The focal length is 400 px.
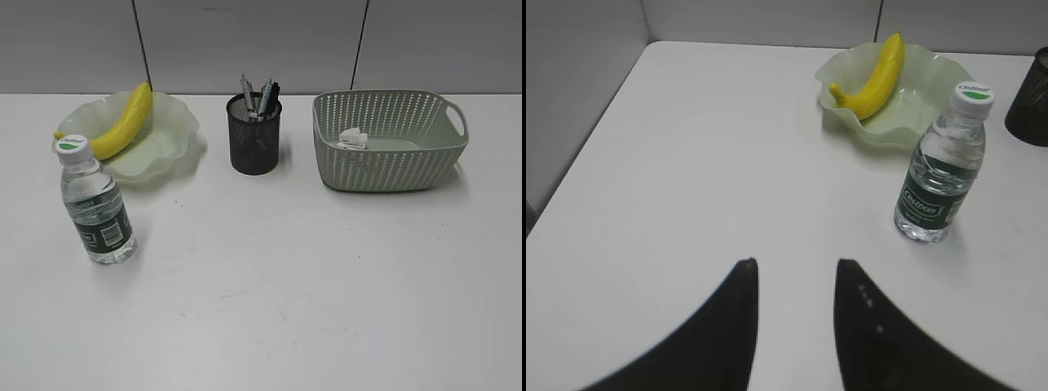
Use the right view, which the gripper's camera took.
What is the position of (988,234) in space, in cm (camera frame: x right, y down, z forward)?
(21.4, 5.8, 43.2)

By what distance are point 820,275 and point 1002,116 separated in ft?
1.213

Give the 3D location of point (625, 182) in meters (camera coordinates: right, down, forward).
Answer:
(-0.192, 0.003, 0.477)

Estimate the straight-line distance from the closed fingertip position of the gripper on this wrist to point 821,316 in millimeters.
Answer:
265

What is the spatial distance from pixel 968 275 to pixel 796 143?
25.5cm

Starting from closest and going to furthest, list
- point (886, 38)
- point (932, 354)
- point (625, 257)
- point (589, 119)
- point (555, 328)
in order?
point (932, 354)
point (555, 328)
point (625, 257)
point (589, 119)
point (886, 38)

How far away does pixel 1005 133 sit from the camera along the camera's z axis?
21.49 inches

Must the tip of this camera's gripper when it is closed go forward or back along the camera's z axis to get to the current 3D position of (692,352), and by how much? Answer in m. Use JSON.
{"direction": "back", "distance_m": 0.048}

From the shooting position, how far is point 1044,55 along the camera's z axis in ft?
1.661

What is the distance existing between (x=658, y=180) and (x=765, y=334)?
0.227 m

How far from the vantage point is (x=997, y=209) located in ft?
1.498

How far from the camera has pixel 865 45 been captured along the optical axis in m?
0.590

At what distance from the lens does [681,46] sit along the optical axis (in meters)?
0.694

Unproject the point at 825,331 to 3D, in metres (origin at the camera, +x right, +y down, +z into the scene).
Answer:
(0.034, 0.135, 0.358)

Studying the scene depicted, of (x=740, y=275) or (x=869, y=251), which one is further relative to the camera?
(x=869, y=251)

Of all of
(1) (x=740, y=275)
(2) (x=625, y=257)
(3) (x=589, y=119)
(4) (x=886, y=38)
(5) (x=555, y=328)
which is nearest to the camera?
(1) (x=740, y=275)

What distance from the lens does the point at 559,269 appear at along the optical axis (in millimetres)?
398

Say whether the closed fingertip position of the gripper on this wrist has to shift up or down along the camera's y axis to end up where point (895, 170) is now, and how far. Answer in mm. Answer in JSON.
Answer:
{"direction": "up", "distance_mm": 47}

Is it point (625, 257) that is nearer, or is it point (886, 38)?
point (625, 257)

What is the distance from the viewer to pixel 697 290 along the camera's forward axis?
0.383 m

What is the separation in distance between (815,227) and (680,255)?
14.4cm

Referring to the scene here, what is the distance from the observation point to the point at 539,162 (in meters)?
0.453

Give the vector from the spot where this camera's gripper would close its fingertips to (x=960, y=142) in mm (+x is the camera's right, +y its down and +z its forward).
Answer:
(141, -67, 215)

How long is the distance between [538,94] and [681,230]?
8.57 inches

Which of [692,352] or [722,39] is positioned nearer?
[692,352]

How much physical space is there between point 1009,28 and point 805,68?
0.341 metres

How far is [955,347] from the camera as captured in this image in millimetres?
351
